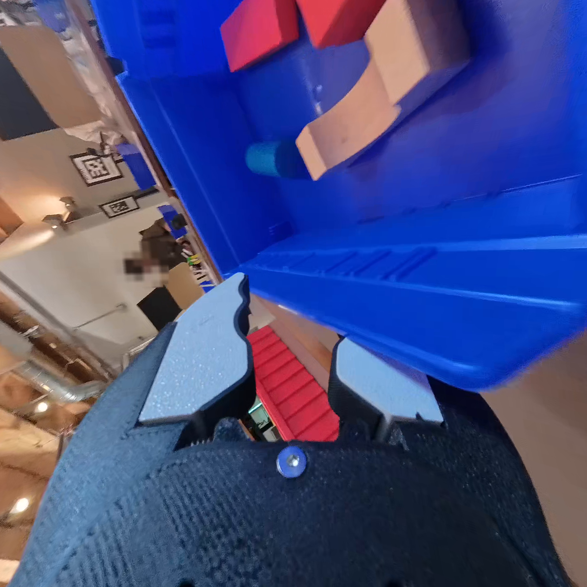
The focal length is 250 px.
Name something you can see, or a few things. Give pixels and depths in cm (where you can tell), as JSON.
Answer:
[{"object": "tan arch block", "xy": [374, 105], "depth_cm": 12.5}, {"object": "teal cylinder", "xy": [270, 159], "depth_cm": 20.3}, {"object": "blue bin", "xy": [413, 286], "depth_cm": 8.8}, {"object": "person", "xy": [159, 247]}]

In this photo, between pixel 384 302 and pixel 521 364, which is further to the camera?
pixel 384 302

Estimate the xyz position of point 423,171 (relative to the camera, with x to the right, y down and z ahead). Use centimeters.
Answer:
(7.3, -6.8, 13.7)

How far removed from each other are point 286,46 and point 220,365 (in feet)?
0.713

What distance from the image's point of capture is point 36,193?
429.1 centimetres

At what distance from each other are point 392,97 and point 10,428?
165.67 inches

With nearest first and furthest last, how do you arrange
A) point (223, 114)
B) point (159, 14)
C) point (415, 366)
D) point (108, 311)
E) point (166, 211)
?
point (415, 366), point (159, 14), point (223, 114), point (166, 211), point (108, 311)

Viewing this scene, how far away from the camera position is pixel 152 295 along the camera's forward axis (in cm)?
172.4

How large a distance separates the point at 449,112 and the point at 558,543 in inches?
12.27

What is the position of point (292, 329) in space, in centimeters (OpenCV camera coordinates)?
(-0.1, 6.8, 46.4)

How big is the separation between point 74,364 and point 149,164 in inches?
147.31

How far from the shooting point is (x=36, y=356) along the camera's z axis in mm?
2876

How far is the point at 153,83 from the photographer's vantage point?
21.0 centimetres

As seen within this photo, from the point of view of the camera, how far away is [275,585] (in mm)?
36

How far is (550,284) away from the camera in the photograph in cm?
6.1

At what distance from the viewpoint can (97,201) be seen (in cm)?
463.7

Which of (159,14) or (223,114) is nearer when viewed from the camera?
(159,14)

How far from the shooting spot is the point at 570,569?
0.189 meters
